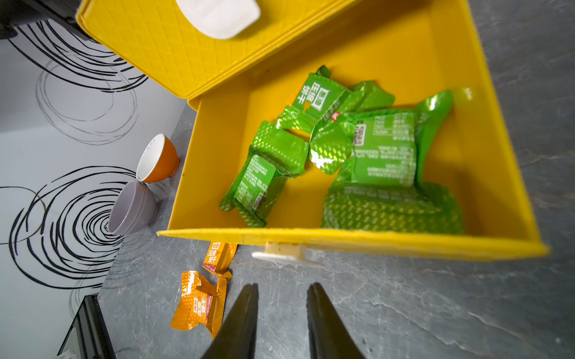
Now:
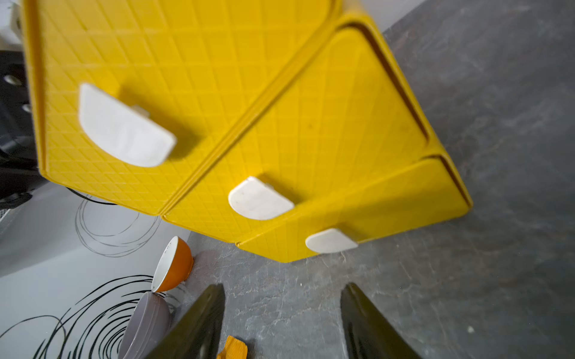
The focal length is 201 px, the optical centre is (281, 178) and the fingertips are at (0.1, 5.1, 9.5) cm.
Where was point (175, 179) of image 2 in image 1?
[225, 60]
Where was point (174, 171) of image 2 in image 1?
[228, 51]
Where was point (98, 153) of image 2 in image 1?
[159, 11]
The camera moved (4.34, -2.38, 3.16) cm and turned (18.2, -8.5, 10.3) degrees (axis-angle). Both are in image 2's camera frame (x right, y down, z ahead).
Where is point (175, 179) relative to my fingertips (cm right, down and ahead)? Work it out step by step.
Match in image 1: (225, 60)
Lens distortion: small
Without the rotation = (225, 60) rotated by (-18.2, 8.5, -10.3) degrees = (249, 144)
Shift in x = 249 − 175 = 74 px
Pixels from centre = 249 − 281 = -32 px
Depth = (focal length × move right − pixels from centre × move ahead) ÷ shift = (201 × 4.34 − (-32) × 3.16) ÷ 74 = (872.34 − (-101.12)) ÷ 74 = 973.46 ÷ 74 = 13.2 cm
Right of the camera = (x − centre x) × depth ÷ focal length = (175 − 281) × 13.2 ÷ 201 = -7.0 cm
Down from the camera = (y − centre y) × depth ÷ focal length = (179 − 178) × 13.2 ÷ 201 = 0.1 cm
Offset = (right, down, depth) − fingertips = (-7.0, 0.1, 13.2) − (0.1, 5.1, 9.5) = (-7.1, -5.0, 3.7) cm
If I closed now, would that point be between the fingertips? no
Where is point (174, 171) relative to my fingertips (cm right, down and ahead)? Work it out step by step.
Match in image 1: (228, 51)
Lens distortion: small
Without the rotation = (228, 51) rotated by (-18.2, 8.5, -10.3) degrees = (250, 137)
Shift in x = 250 − 174 = 76 px
Pixels from centre = 250 − 281 = -31 px
Depth = (focal length × move right − pixels from centre × move ahead) ÷ shift = (201 × 4.34 − (-31) × 3.16) ÷ 76 = (872.34 − (-97.96)) ÷ 76 = 970.3 ÷ 76 = 12.8 cm
Right of the camera = (x − centre x) × depth ÷ focal length = (174 − 281) × 12.8 ÷ 201 = -6.8 cm
Down from the camera = (y − centre y) × depth ÷ focal length = (171 − 178) × 12.8 ÷ 201 = -0.4 cm
Offset = (right, down, depth) − fingertips = (-6.8, -0.4, 12.8) − (0.1, 5.1, 9.5) = (-6.9, -5.5, 3.3) cm
If I closed now, would that point be between the fingertips? no
